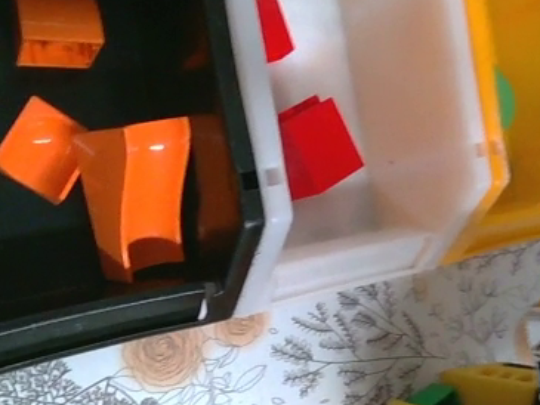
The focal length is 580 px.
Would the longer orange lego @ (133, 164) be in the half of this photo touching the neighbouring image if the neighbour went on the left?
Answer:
Yes
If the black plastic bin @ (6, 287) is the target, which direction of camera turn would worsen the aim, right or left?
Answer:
Right
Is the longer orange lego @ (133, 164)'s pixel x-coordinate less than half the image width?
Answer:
Yes
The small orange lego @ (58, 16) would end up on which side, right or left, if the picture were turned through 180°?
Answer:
Right
